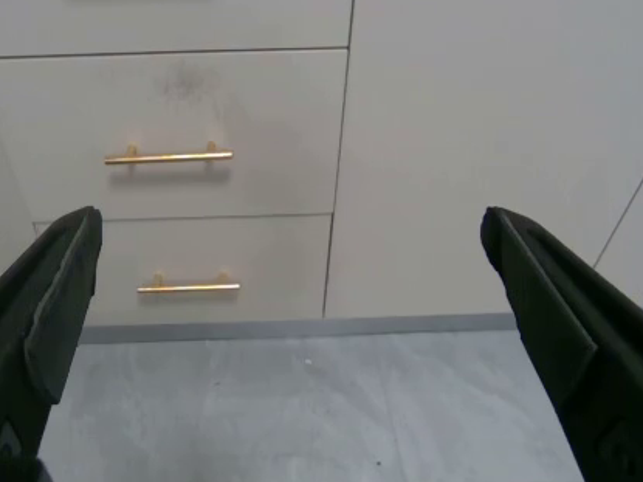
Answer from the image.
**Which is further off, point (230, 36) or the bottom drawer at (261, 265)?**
That's the bottom drawer at (261, 265).

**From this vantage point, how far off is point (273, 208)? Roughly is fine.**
70 centimetres or so.

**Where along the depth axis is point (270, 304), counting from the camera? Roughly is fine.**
The depth is 85 centimetres.

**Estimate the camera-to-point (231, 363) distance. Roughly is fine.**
Looks like 82 centimetres.

